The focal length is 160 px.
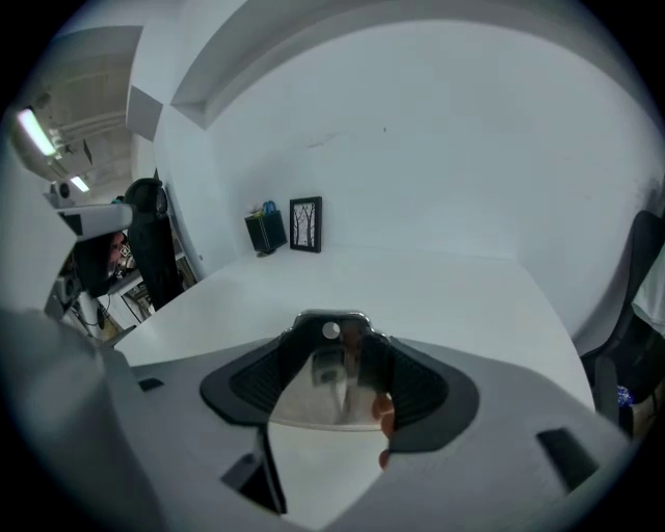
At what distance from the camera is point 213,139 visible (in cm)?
47.6

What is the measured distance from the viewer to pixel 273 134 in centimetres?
37.2

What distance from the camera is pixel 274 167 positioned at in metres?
0.429

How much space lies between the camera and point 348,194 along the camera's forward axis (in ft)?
1.233

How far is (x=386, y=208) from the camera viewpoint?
13.82 inches

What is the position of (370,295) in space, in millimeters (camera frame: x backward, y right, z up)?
(-271, 64, -60)

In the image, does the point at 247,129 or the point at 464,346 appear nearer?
the point at 464,346

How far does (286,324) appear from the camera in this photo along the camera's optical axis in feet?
0.779

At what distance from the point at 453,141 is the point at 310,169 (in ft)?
1.128

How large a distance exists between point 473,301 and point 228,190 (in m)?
0.884

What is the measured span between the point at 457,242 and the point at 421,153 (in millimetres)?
214

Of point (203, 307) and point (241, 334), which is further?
point (203, 307)

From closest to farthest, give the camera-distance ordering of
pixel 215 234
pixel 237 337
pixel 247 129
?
pixel 237 337 → pixel 247 129 → pixel 215 234

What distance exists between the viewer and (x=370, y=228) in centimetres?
39.3

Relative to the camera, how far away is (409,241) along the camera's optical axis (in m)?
0.362

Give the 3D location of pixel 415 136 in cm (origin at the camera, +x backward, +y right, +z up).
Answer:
(-24.8, 16.5, 25.5)

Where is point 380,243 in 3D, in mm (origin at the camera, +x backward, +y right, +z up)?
(-401, 122, 48)

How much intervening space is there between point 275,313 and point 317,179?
0.344 m

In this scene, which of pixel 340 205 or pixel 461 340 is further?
pixel 340 205

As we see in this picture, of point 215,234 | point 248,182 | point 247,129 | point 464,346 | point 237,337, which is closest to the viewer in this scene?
point 464,346

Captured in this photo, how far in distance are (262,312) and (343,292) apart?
6.12 inches

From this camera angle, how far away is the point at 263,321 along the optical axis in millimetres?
246

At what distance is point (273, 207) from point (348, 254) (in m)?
0.307
